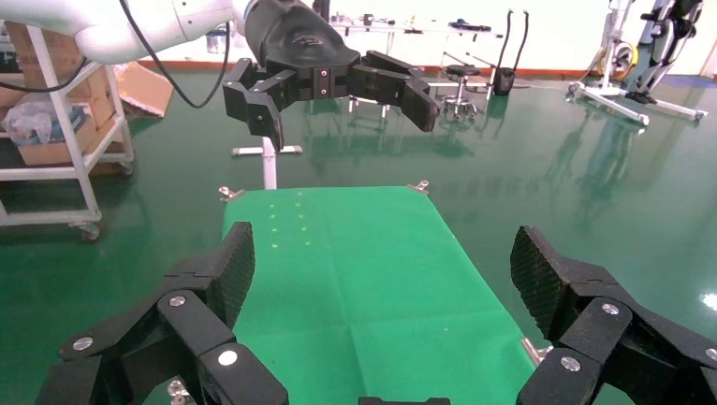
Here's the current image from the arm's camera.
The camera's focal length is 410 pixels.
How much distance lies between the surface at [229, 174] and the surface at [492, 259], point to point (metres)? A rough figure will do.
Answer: 1.5
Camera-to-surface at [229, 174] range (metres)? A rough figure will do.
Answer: 2.3
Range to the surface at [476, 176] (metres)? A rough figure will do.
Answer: 2.6
